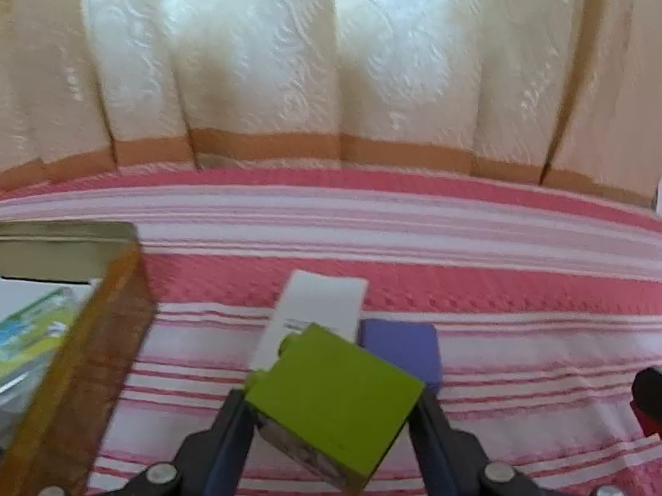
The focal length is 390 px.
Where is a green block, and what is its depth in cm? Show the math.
Location: (339, 404)
Endpoints: (271, 367), (393, 442)
Size in the image = sqrt((393 - 271)^2 + (442 - 367)^2) = 143 px
True size ≈ 3.7 cm
Distance = focal length * true size / size in the image = 390 * 3.7 / 143 = 10.1 cm
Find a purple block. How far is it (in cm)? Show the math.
Location: (410, 347)
Endpoints: (370, 319), (440, 363)
Size in the image = sqrt((440 - 370)^2 + (363 - 319)^2) = 83 px
True size ≈ 4.1 cm
Distance = focal length * true size / size in the image = 390 * 4.1 / 83 = 19.3 cm
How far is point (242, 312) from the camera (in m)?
0.22
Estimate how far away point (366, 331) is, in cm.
18.5
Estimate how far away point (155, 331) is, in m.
0.20
